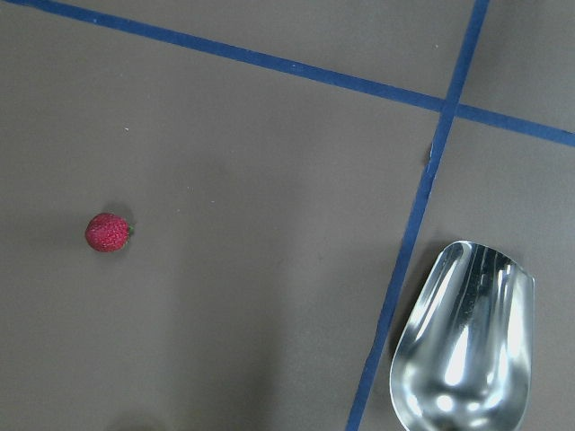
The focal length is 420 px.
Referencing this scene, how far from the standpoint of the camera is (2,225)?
34.8 cm

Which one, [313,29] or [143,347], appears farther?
[143,347]

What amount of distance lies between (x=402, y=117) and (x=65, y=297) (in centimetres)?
31.1

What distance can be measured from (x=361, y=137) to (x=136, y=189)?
0.185m

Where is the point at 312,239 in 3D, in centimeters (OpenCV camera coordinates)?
(1.9, 2.0, 32.9)

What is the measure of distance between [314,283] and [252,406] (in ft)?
0.380

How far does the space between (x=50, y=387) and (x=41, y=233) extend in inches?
5.24

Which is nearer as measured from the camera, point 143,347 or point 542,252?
point 542,252

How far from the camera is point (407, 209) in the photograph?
0.322m

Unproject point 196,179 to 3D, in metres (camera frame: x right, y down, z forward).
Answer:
(-0.074, -0.028, 0.333)

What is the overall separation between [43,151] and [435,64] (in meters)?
0.319

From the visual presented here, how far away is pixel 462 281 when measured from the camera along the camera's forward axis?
1.013 feet

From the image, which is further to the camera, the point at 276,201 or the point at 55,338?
the point at 55,338

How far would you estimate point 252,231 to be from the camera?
0.332 m

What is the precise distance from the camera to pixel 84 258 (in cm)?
34.4

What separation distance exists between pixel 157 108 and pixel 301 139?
117 millimetres

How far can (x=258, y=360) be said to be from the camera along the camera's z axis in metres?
0.339

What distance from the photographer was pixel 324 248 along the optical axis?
32.9 cm

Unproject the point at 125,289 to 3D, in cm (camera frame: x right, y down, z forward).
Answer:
(-13.5, 6.2, 34.4)

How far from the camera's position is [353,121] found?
0.320 metres

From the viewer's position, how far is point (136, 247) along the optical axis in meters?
0.340
